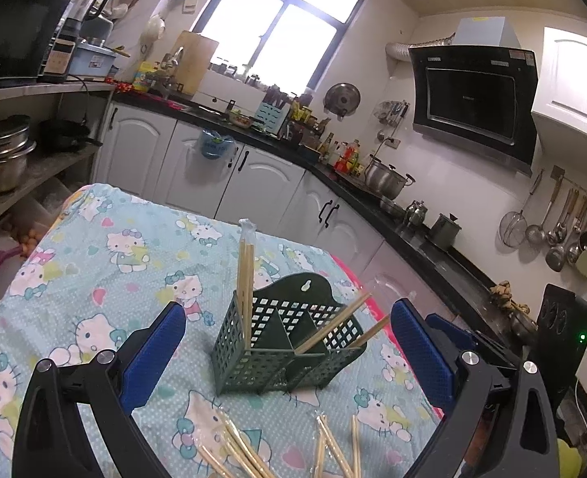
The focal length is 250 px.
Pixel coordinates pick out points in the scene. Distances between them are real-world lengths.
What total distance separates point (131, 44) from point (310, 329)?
71.06 inches

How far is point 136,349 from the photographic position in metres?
0.07

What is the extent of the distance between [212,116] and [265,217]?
72.7 cm

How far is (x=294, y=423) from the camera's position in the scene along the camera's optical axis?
0.27 m

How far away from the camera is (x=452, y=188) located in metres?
1.20

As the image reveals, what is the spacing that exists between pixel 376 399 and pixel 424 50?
65.66 inches

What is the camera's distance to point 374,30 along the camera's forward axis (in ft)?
5.26

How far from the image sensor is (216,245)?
0.56 meters

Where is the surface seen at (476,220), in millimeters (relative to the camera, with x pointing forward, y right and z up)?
(1030, 925, 89)

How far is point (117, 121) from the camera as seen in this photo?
102.3 cm

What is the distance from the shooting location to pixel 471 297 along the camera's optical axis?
1.897 ft

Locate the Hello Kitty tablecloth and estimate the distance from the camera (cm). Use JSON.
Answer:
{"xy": [101, 262], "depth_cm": 32.9}

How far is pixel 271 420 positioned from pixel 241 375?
8.0 centimetres

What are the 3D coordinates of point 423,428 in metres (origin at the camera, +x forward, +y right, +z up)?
(0.324, 0.245, -0.350)

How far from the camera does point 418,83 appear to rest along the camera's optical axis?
1253mm

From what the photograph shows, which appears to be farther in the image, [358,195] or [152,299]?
[358,195]

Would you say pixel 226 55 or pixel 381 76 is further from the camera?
pixel 381 76

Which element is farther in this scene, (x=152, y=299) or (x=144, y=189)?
(x=144, y=189)

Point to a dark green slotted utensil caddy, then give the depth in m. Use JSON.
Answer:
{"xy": [285, 357], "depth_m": 0.256}
